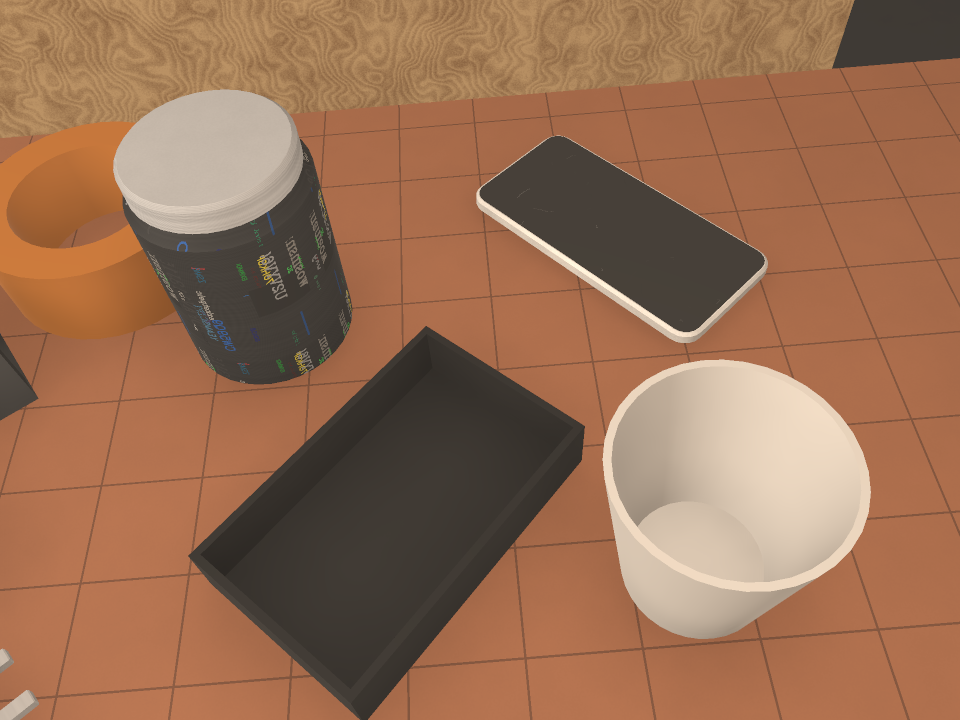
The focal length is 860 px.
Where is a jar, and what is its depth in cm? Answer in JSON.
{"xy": [237, 233], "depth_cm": 34.3}
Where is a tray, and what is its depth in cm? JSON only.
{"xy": [391, 516], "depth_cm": 37.9}
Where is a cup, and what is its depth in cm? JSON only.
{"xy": [729, 493], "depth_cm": 36.2}
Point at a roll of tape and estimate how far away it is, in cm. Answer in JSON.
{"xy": [48, 214], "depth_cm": 47.6}
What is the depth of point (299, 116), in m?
0.55
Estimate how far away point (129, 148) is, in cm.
35.1
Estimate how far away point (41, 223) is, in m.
0.47
